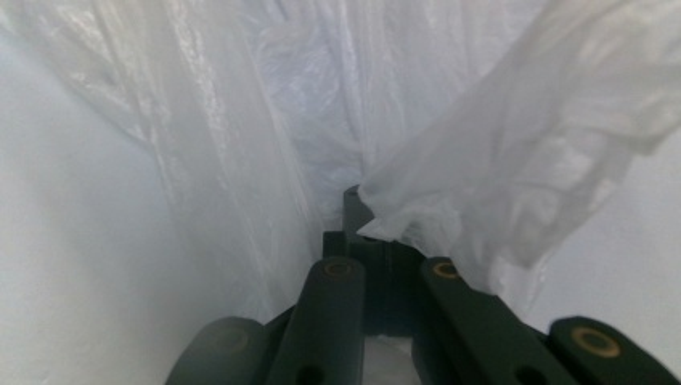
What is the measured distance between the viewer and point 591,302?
14.8 centimetres
